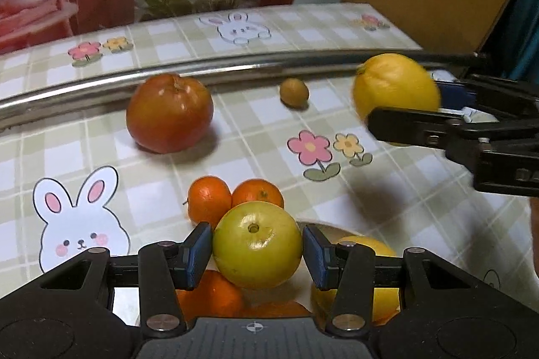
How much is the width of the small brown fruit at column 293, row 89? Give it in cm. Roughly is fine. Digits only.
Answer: 3
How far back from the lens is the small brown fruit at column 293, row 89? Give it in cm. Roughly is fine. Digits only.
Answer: 30
